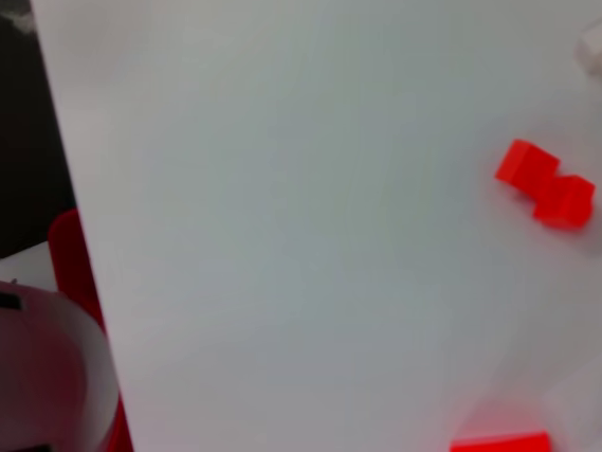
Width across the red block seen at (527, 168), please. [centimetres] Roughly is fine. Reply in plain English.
Around 2 centimetres, I'd say.

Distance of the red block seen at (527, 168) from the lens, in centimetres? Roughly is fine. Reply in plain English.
The red block seen at (527, 168) sits about 23 centimetres away.

